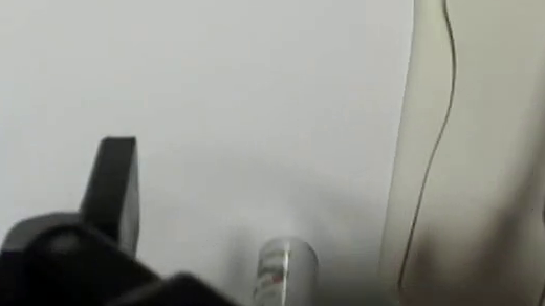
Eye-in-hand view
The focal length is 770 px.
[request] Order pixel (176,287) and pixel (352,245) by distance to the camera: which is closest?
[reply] pixel (176,287)
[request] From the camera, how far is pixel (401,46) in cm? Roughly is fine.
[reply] 47
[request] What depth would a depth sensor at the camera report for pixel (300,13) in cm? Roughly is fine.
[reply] 46
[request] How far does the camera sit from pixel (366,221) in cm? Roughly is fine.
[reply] 52
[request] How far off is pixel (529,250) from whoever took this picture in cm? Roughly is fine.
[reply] 52
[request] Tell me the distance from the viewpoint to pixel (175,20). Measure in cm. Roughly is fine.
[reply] 47
